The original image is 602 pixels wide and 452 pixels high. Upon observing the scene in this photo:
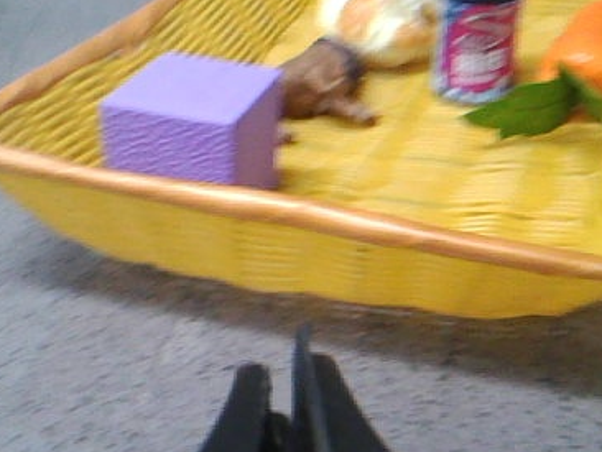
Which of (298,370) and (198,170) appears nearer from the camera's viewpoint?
(298,370)

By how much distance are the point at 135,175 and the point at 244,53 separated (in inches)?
9.98

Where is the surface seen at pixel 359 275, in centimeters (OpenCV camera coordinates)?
(2.1, 1.7, 28.8)

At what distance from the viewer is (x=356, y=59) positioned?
47.3cm

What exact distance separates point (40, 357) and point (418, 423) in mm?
147

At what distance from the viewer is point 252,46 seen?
528 mm

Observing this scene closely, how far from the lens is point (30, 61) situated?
572mm

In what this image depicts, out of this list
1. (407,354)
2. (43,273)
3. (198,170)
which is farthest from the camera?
(43,273)

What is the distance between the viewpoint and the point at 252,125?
341mm

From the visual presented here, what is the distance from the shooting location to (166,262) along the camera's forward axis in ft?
1.07

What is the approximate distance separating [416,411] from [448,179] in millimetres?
147

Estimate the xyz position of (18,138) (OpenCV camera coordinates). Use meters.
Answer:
(-0.124, -0.038, 0.351)

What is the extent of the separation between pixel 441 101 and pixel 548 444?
24.5 centimetres

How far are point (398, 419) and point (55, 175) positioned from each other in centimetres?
14.9

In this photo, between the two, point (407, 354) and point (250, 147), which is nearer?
point (407, 354)

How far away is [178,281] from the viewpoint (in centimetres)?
35.1

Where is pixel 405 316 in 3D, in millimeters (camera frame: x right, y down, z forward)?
(42, 36, 327)

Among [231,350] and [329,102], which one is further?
[329,102]

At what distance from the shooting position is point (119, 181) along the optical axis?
0.925 ft

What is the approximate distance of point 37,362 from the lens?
0.31 m

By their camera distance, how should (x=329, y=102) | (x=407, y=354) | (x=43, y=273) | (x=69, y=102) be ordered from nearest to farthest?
(x=407, y=354)
(x=43, y=273)
(x=69, y=102)
(x=329, y=102)

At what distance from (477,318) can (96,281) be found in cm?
16.3

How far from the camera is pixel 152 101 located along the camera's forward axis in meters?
0.33
